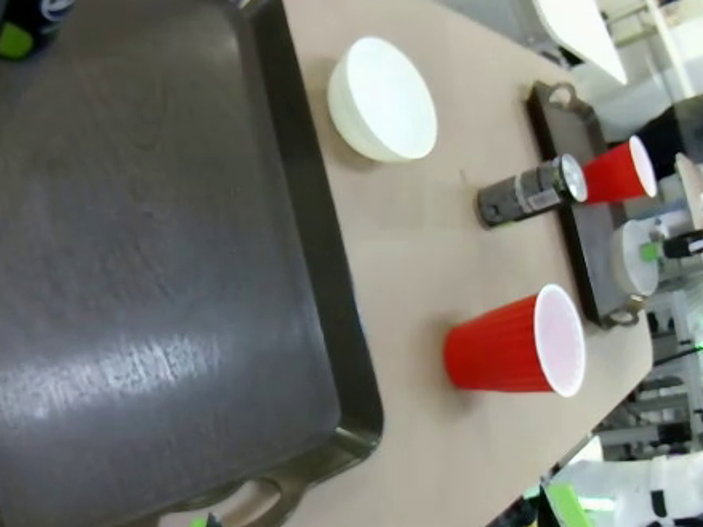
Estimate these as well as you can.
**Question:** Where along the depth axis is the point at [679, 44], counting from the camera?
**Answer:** 2366mm.

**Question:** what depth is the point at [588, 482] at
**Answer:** 904mm.

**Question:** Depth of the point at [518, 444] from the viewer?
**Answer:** 584mm.

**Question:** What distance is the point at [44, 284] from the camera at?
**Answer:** 292mm.

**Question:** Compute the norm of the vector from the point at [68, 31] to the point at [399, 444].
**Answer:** 397mm.

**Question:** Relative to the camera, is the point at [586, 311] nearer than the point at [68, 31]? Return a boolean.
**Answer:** False

